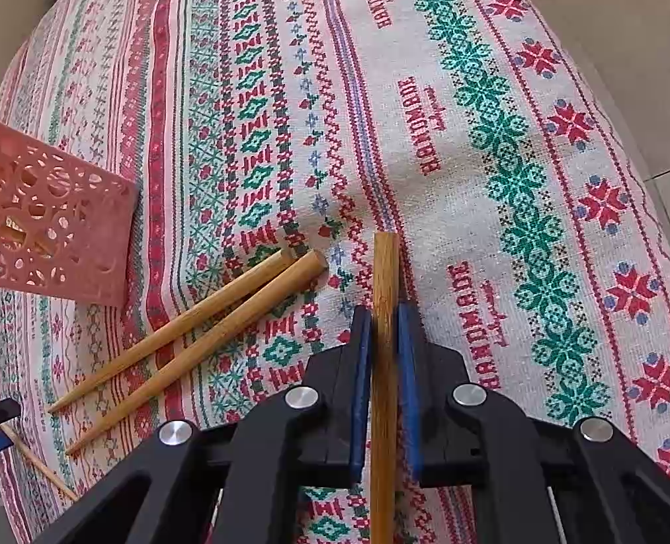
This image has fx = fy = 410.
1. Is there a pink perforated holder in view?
yes
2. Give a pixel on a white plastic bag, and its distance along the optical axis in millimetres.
not in view
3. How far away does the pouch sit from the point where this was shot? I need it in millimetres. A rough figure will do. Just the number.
pouch not visible
